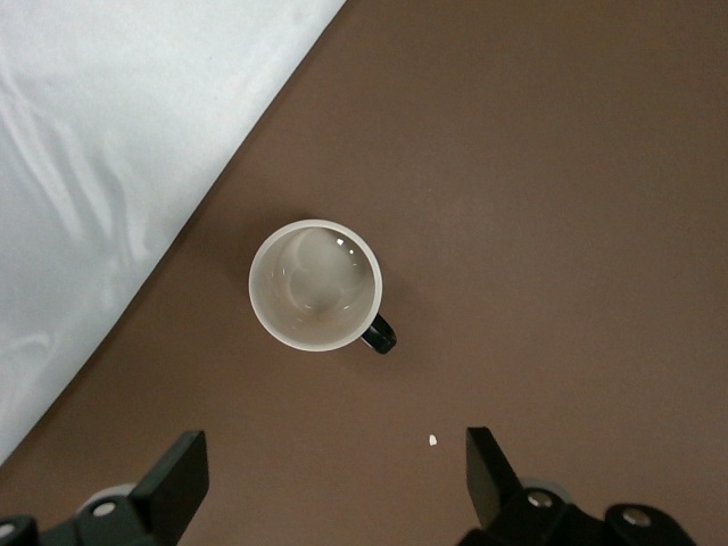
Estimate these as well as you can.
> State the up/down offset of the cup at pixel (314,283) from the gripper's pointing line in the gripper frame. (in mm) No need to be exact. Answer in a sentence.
In end-effector coordinates, the vertical delta from the gripper's pointing axis to the cup at pixel (314,283) is 24 mm up.
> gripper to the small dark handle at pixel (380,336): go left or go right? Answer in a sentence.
Relative to my fingers, the small dark handle at pixel (380,336) is on my right.
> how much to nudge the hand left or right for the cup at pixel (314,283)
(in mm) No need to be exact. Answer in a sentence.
In the left-right direction, the cup at pixel (314,283) is displaced from the claw by 34 mm to the left.
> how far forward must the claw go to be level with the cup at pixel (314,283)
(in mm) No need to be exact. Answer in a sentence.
The forward offset of the cup at pixel (314,283) from the gripper's fingertips along the tool axis is 239 mm.
